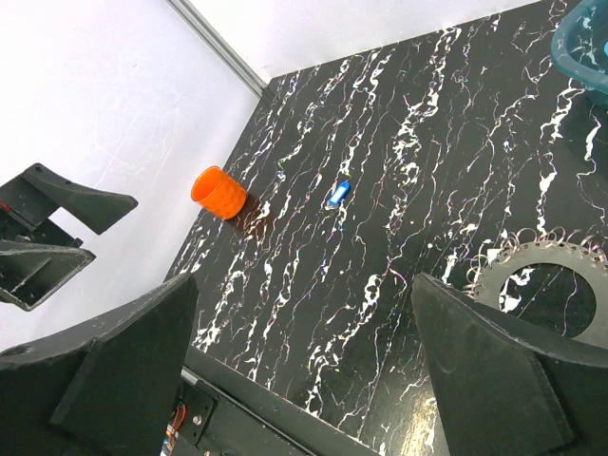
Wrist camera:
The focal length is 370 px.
What's the spatial distance between the point at (501, 27) and the point at (123, 265)?
a) 50.7 cm
b) 16.8 cm
c) 88.2 cm
d) 29.2 cm
c
How far are the point at (481, 395) and the point at (195, 80) from each other?
a) 46.6 cm
b) 210.6 cm
c) 99.1 cm
d) 21.9 cm
c
Distance of the point at (404, 339) from the lens?
a) 45.2 cm
b) 98.4 cm
a
Along the viewing direction, how far away is the point at (481, 395)?
a) 5.2 cm
b) 9.0 cm
b
distance from camera to the point at (195, 80)?
a) 191.2 cm
b) 44.9 cm
c) 394.4 cm
d) 92.7 cm
d
Find the depth of the point at (91, 301).
a) 118.4 cm
b) 80.6 cm
b
What's the camera's distance to the point at (123, 265)?
a) 42.0 cm
b) 170.5 cm
c) 84.6 cm
d) 20.9 cm
c
The point at (580, 218) or the point at (501, 27): which one is farther away from the camera?
a) the point at (580, 218)
b) the point at (501, 27)
b
